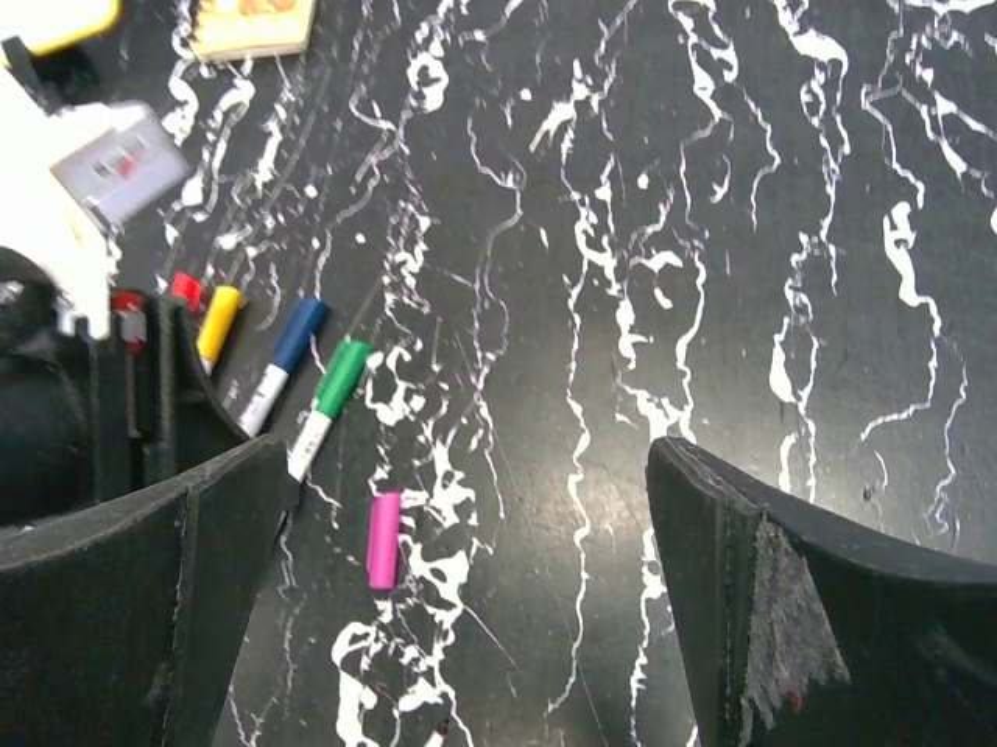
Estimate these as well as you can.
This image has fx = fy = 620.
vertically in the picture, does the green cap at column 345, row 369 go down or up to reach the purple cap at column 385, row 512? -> down
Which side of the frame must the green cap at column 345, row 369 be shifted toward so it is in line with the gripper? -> right
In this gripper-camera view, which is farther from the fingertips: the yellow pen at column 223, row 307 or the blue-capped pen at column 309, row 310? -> yellow pen
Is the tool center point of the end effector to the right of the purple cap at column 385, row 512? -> Yes
